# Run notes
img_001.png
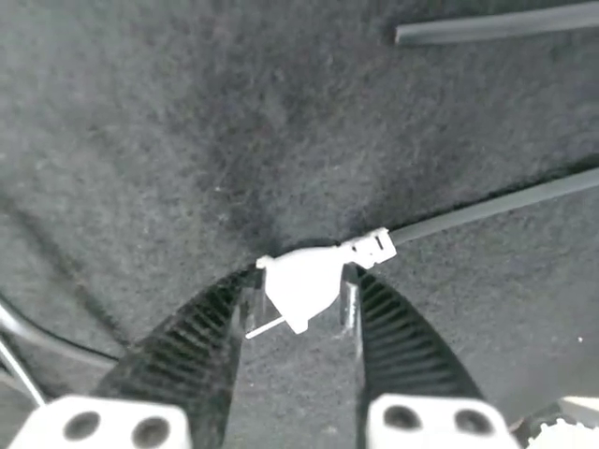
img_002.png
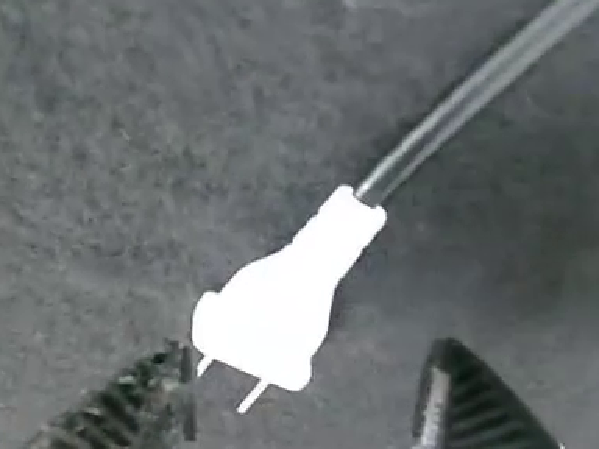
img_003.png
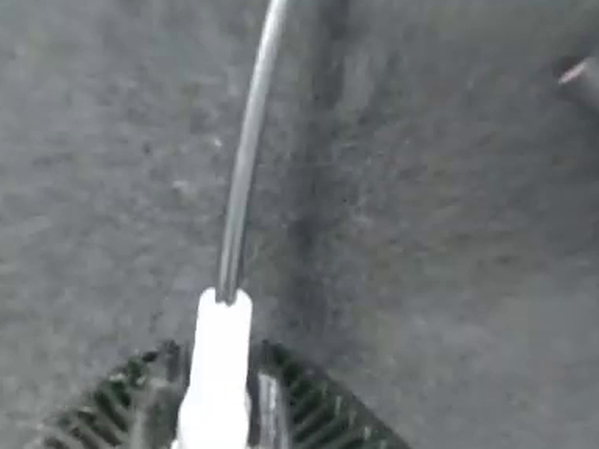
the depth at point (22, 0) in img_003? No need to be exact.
11 centimeters.
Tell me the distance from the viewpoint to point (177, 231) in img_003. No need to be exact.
13 centimeters.
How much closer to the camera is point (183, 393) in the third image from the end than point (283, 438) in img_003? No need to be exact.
2 centimeters.
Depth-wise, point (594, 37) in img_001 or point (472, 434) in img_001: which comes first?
Point (472, 434) in img_001.
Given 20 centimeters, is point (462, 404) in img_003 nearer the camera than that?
Yes.
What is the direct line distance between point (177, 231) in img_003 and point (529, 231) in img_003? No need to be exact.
6 centimeters.
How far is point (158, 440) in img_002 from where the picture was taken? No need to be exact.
11 centimeters.
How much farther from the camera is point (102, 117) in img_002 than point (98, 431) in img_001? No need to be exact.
4 centimeters.
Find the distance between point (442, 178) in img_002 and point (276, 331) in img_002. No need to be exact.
4 centimeters.
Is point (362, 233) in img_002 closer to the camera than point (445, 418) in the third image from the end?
No.
